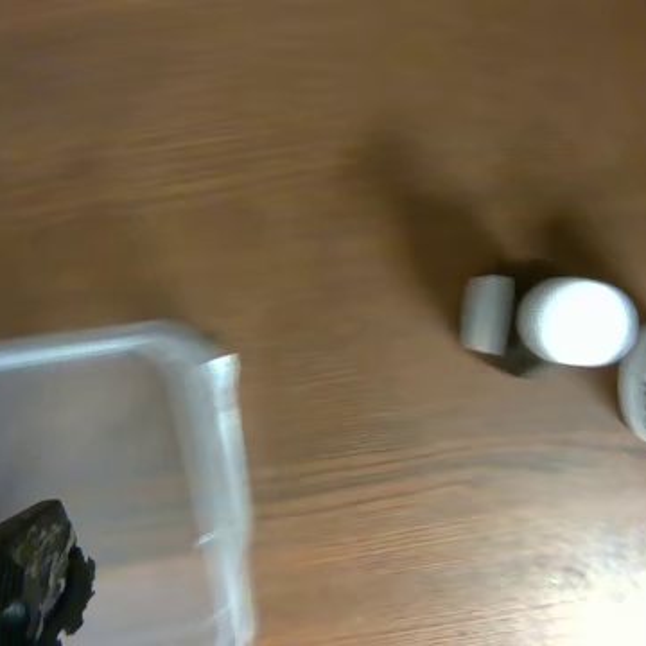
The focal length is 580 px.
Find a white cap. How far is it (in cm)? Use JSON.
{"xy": [578, 313], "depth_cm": 20.2}
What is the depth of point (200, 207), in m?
0.302
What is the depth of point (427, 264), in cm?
30.8
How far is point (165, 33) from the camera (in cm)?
29.9
